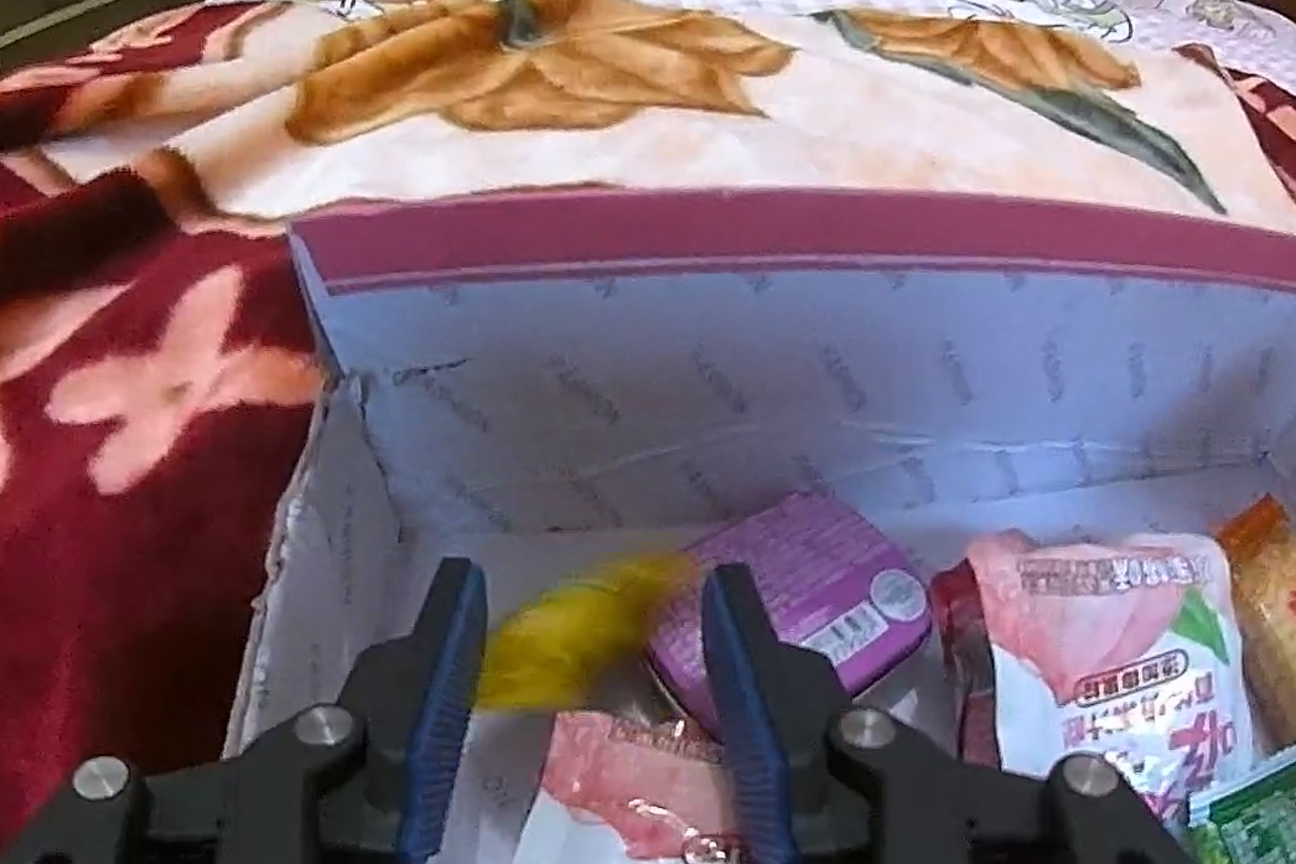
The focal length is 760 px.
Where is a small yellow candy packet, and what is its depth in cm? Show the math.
Position in the image: (571, 645)
Edge pixels: (553, 587), (607, 671)
Span in pixels = √((607 - 553)² + (671 - 587)²) = 100 px
Actual span ≈ 2.0 cm
Depth = focal length × actual span / span in pixels = 760 × 2.0 / 100 = 15.2 cm
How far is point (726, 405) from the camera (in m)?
0.155
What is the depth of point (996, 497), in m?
0.180
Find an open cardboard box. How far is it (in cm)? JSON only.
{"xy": [819, 396], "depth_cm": 15.4}
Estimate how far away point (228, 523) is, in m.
0.164
